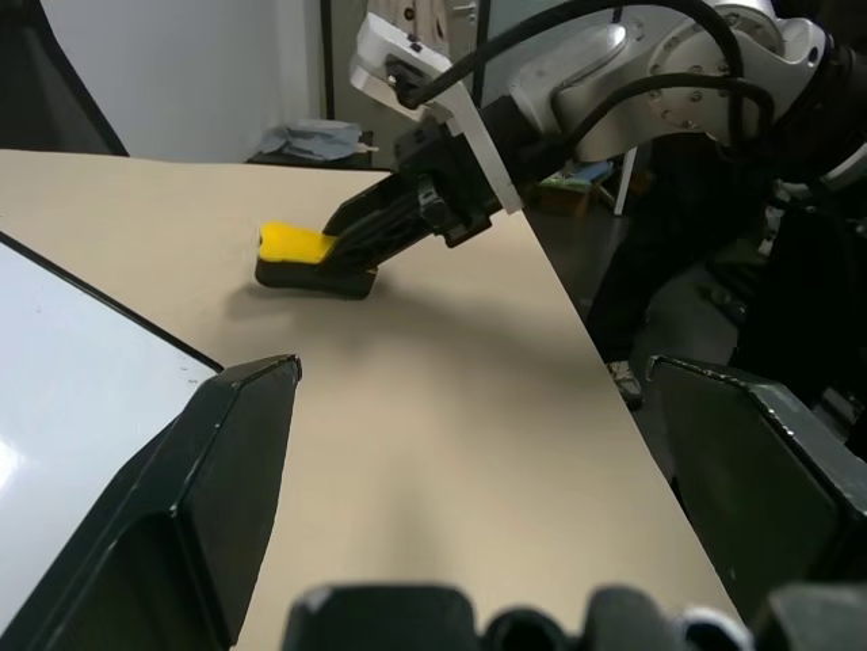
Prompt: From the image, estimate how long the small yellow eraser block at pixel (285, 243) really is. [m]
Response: 0.040 meters.

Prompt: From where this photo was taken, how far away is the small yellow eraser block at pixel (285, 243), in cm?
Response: 30.5 centimeters.

